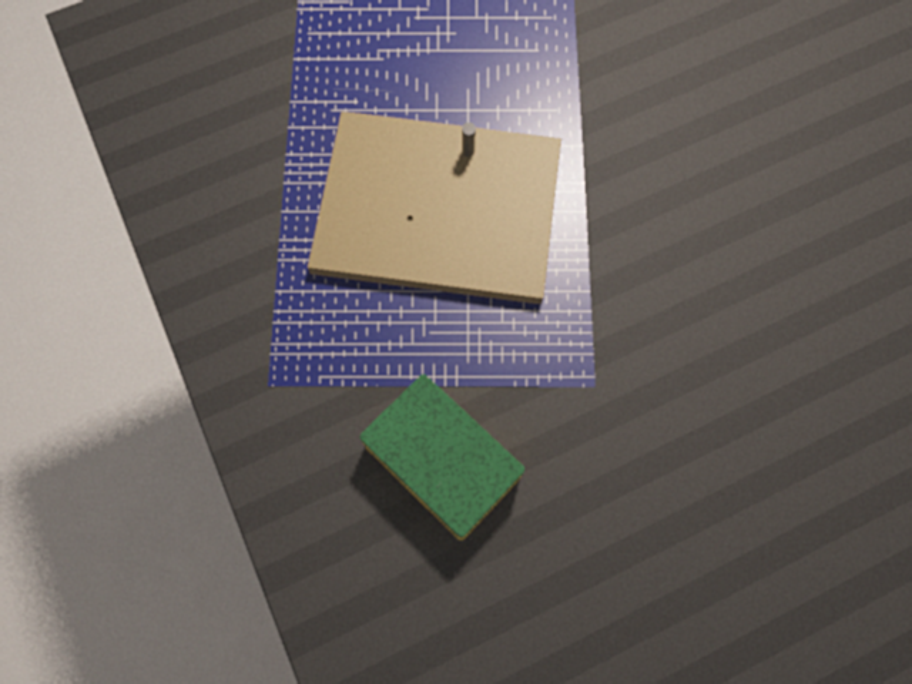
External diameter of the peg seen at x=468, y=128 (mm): 11
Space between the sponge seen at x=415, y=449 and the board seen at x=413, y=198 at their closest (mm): 81
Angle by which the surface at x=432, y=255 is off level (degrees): 0
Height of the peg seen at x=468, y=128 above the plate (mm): 34
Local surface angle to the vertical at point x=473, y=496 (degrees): 90
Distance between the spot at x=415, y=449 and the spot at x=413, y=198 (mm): 214
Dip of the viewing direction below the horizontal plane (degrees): 72
